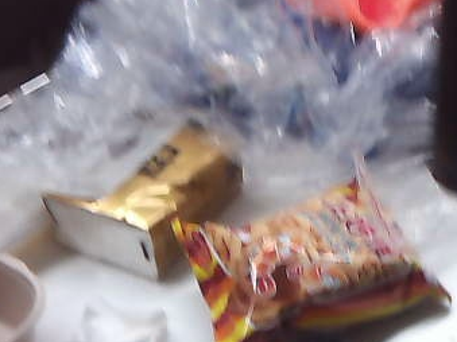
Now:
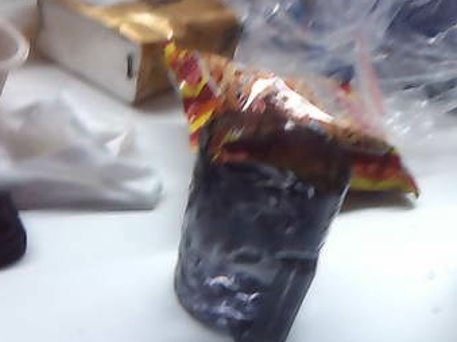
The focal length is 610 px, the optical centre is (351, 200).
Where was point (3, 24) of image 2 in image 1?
[18, 268]
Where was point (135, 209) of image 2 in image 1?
out of view
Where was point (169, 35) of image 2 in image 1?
[173, 207]
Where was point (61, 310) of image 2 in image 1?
out of view
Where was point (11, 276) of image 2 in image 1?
out of view
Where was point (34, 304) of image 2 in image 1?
out of view
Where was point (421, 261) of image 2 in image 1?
out of view
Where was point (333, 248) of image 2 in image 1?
out of view
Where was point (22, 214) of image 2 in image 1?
out of view
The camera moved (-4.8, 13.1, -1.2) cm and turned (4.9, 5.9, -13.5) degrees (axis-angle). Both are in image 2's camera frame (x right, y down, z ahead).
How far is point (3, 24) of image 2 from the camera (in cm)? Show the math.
In image 1: (18, 268)
Lens distortion: small
With the camera's turn undone = (18, 268) rotated by (-4.9, -5.9, 13.5) degrees = (-85, 233)
Parallax in y = 233 - 24 = 209 px
Pixels from centre = 233 - 200 = 33 px
Depth = (focal length · move down - pixels from centre · move ahead) / parallax = (610 · 13.1 - 33 · (-1.2)) / 209 = (7991 - (-39.6)) / 209 = 8030.6 / 209 = 38.4 cm
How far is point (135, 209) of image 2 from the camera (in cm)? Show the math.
In image 1: out of view, so can't triangulate
Depth by eye ≈ 38.0 cm
